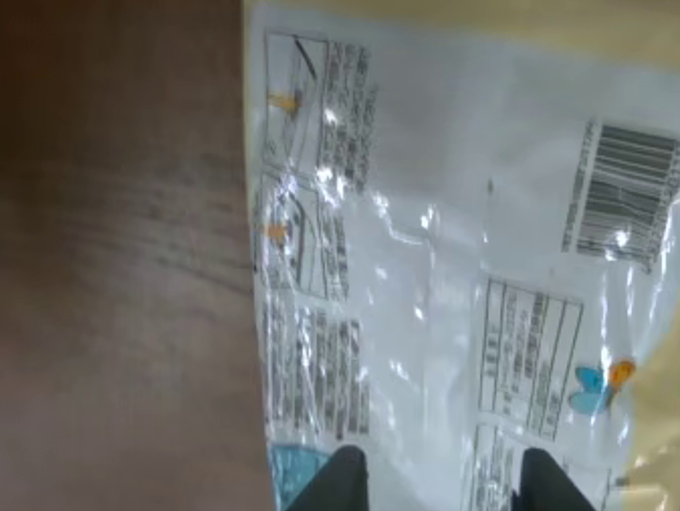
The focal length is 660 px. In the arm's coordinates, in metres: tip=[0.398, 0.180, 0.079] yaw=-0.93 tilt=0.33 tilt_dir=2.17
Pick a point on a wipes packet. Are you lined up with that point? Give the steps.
Wipes packet: at (527, 99)
Going straight down, the gripper lands at: (519, 308)
Error right in the image ≈ -0.002 m
Error up in the image ≈ 0.045 m
Image right, in the arm's axes = (cos(yaw), sin(yaw)) = (cos(-0.93), sin(-0.93)) = (0.598, -0.802)
Image up, in the arm's axes = (-sin(yaw), cos(yaw)) = (0.802, 0.598)
Move = error right * image right + error up * image up = -0.002 * (0.598, -0.802) + 0.045 * (0.802, 0.598) = (0.035, 0.029) m
New position = tip + move = (0.398, 0.180) + (0.035, 0.029) = (0.433, 0.209) m
Distance to move = sqrt(0.035^2 + 0.029^2) = 0.045 m
Lined up (within 0.02 m)? 0.045 >= 0.02, so no
